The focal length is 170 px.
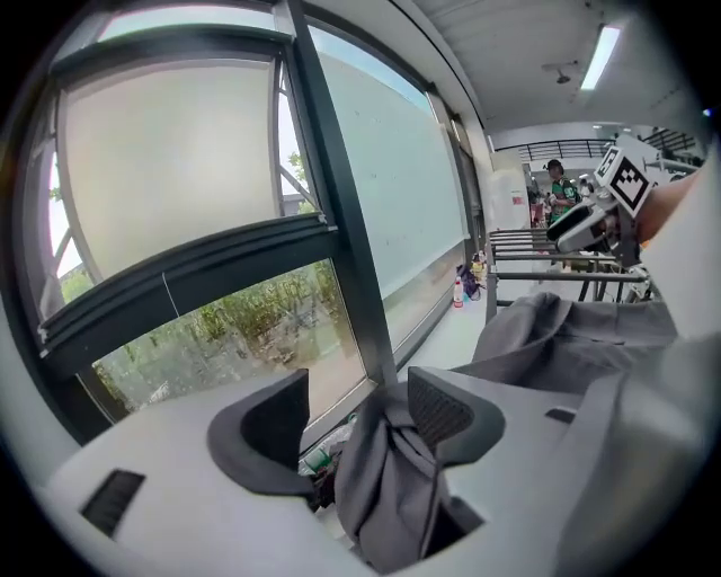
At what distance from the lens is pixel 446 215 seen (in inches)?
49.61

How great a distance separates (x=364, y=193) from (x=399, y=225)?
260mm

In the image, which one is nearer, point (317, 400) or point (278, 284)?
point (278, 284)

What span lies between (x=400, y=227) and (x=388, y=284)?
1.014 feet

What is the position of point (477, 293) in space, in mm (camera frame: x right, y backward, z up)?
(976, -1281, -45)

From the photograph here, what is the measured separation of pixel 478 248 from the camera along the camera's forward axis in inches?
66.40

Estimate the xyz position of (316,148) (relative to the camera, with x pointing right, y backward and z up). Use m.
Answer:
(-0.133, -0.402, 0.407)

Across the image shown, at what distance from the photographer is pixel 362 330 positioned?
0.606m

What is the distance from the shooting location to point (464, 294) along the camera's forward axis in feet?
4.203

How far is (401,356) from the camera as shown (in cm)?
80.3

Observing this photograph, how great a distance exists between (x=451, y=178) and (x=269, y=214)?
1.677 m

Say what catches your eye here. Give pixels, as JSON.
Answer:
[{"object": "cloth", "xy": [383, 484]}]

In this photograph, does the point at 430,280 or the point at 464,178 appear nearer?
the point at 430,280

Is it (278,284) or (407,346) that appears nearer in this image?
(278,284)

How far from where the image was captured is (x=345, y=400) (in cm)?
61.5

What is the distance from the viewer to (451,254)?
1396mm

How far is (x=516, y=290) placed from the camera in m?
1.069

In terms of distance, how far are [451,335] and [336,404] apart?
28.74 inches
